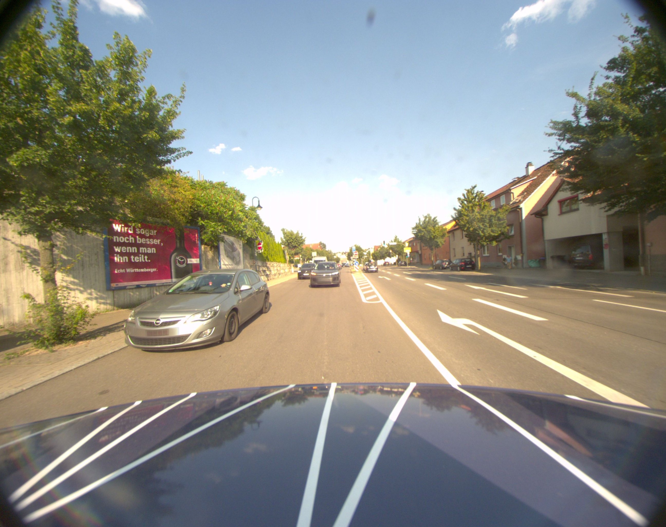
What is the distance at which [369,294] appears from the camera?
1199 cm

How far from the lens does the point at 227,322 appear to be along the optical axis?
4617mm

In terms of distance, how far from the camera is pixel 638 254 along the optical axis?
12566 millimetres

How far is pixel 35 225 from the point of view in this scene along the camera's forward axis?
14.5ft

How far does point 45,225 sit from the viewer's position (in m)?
4.64

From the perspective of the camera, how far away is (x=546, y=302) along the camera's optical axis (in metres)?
8.38

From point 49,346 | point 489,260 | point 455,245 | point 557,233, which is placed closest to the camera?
point 49,346

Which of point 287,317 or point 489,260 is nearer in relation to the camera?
point 287,317

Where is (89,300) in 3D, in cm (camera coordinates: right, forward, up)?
(-847, 808, -118)

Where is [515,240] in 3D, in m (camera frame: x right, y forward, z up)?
(17.91, 23.07, 2.46)

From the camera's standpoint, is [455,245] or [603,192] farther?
[455,245]

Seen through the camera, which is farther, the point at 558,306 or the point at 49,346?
the point at 558,306

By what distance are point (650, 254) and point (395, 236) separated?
56798mm

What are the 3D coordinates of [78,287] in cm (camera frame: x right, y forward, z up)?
(-861, 788, -71)

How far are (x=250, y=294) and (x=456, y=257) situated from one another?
38.6m

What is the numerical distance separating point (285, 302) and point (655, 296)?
14.3 meters

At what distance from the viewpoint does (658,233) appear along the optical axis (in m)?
11.7

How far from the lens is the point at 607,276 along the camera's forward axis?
1420cm

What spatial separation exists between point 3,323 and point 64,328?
4.24 meters

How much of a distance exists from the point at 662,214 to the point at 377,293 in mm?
11946

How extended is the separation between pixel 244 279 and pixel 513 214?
27.0 meters

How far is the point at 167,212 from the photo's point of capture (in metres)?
9.90

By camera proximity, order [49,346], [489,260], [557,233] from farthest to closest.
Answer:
[489,260] → [557,233] → [49,346]
